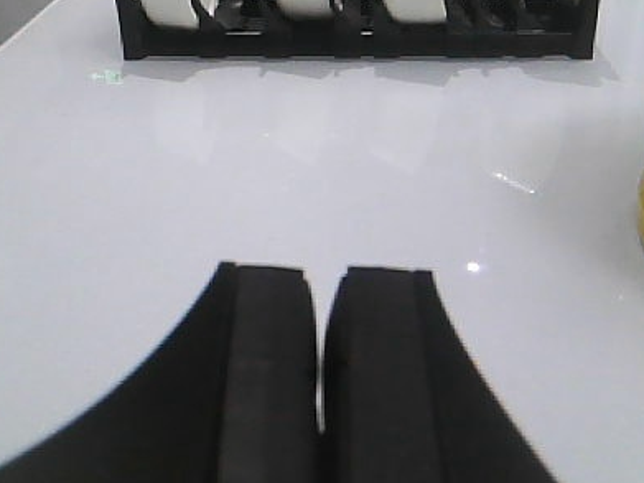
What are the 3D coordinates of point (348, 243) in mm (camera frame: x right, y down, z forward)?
(15, 1, 449)

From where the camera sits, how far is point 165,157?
54.0cm

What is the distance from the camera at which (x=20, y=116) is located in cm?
60.2

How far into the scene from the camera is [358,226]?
0.463 meters

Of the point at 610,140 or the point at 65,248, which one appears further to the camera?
the point at 610,140

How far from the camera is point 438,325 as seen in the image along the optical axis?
0.338ft

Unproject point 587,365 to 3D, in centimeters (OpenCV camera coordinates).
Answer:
(11.6, 5.3, 36.5)

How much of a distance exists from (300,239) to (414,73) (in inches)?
10.17

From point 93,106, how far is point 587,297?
15.45 inches

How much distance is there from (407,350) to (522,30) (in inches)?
24.45

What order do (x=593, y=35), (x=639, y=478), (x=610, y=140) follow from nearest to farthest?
(x=639, y=478) < (x=610, y=140) < (x=593, y=35)

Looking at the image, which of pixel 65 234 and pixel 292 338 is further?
pixel 65 234

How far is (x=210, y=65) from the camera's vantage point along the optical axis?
67.8cm

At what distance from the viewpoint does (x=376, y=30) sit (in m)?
0.672

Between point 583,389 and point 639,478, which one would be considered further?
point 583,389

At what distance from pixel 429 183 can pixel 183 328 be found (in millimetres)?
414

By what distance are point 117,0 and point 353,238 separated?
13.99 inches

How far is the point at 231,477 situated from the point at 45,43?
73.4 cm

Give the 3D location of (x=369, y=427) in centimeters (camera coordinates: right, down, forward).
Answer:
(0.5, 1.9, 8.5)

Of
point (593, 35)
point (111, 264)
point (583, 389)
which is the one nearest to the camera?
point (583, 389)

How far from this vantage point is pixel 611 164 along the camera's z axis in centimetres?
51.6

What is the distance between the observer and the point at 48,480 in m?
0.070

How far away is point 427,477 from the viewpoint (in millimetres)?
79
